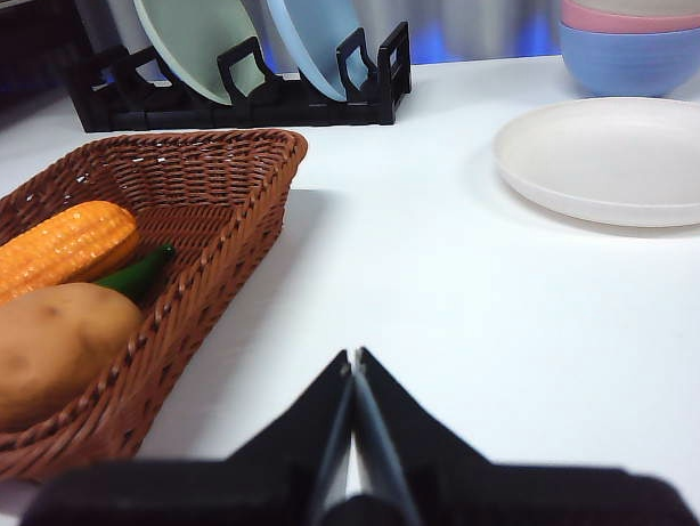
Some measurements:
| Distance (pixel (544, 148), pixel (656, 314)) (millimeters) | 207 |
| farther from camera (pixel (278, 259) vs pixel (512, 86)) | pixel (512, 86) |
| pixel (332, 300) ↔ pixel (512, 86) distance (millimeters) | 417 |
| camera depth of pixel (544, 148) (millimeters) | 440 |
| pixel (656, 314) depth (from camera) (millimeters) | 276 |
